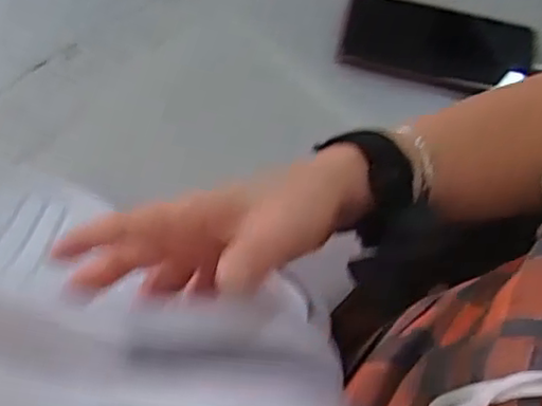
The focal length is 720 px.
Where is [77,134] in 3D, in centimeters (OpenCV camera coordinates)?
(-16.3, -5.8, 60.9)

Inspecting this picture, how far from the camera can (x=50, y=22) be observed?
2.167 ft

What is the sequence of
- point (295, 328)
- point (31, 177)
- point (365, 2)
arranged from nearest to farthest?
point (295, 328)
point (31, 177)
point (365, 2)

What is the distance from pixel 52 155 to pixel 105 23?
138mm

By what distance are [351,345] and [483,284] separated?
0.414 feet

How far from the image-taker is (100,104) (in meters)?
0.621

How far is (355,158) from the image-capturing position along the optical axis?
37.9 centimetres

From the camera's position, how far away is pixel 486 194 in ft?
1.475

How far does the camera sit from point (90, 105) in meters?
0.618

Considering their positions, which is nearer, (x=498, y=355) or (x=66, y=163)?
(x=498, y=355)

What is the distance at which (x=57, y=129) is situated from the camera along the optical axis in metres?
0.605

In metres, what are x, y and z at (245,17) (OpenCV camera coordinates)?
(-0.024, -0.169, 0.661)

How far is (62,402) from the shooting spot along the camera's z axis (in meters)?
0.303

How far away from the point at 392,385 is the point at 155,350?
0.540 ft

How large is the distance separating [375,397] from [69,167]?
328 millimetres

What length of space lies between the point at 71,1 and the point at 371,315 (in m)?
0.394

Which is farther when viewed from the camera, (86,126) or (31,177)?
(86,126)

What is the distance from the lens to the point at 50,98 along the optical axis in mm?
606

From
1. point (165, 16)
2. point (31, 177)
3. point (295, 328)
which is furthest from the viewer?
point (165, 16)

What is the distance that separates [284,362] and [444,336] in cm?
13.3

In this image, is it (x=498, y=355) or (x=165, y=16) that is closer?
(x=498, y=355)

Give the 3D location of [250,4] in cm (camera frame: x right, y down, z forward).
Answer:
(-1.9, -18.2, 66.8)

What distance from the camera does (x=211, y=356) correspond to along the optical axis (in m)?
0.332
